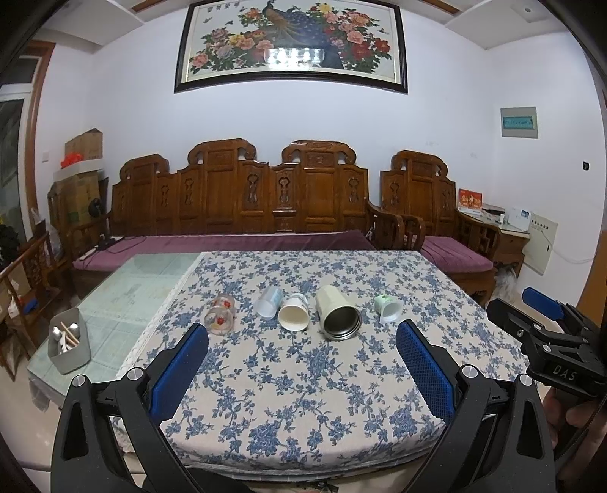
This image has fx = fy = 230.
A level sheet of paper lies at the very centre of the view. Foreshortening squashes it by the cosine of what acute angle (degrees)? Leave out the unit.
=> 69
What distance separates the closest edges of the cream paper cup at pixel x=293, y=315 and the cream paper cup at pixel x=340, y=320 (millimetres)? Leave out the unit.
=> 22
